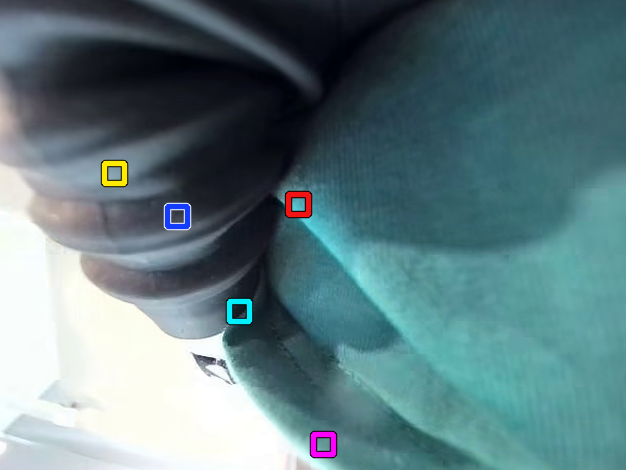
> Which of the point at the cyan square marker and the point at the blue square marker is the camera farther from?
The point at the cyan square marker
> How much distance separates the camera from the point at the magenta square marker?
6.6 cm
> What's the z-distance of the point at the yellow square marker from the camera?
5.1 cm
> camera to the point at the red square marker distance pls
6.4 cm
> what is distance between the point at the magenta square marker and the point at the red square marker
5.2 cm
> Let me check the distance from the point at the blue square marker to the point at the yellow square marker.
1.2 cm
